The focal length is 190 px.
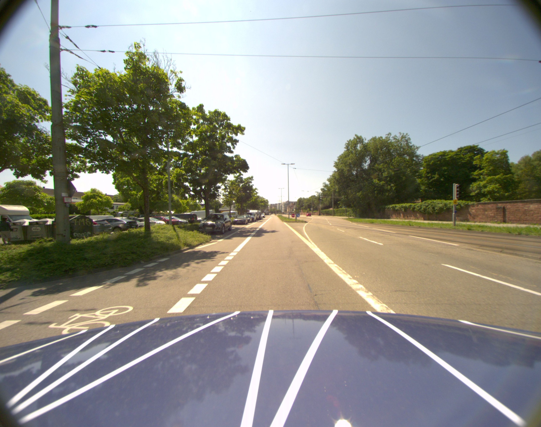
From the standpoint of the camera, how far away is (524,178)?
4648cm

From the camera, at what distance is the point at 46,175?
1173 centimetres

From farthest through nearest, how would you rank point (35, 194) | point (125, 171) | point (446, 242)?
point (35, 194), point (446, 242), point (125, 171)

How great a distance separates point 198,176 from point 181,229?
6875 mm

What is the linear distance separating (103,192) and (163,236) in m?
35.8

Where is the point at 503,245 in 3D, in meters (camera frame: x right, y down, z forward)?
(10.02, 1.30, 8.19)

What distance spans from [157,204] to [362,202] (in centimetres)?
4667

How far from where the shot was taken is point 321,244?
9.41 m

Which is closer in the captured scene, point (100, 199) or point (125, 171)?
point (125, 171)

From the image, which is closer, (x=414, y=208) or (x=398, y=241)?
(x=398, y=241)

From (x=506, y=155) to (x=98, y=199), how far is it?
95.3 meters

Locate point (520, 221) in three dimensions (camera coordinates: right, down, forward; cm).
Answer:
(2061, 53, 1576)

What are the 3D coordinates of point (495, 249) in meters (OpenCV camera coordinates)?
(8.88, 1.33, 7.53)

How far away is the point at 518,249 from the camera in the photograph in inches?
293

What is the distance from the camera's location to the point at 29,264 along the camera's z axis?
5.02 m

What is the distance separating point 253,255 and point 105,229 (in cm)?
1549

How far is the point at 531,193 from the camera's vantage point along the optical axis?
4528 centimetres

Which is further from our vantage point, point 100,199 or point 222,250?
point 100,199

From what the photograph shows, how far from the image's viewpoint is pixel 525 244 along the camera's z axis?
8.30 metres

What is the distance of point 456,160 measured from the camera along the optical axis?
191 ft

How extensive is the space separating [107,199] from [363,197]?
48109 mm

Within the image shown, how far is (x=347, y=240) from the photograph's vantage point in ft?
34.7

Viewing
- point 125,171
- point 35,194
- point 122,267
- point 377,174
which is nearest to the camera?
point 122,267
